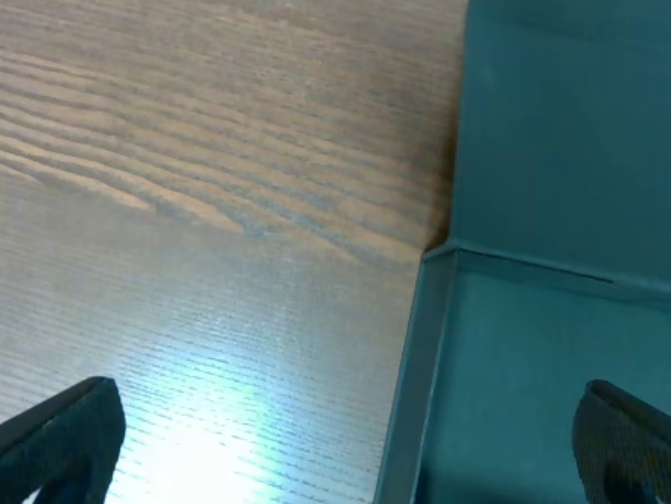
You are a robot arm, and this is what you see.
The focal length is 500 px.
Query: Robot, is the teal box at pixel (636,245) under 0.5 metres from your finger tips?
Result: yes
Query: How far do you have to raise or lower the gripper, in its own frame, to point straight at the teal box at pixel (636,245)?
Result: down by 0.040 metres
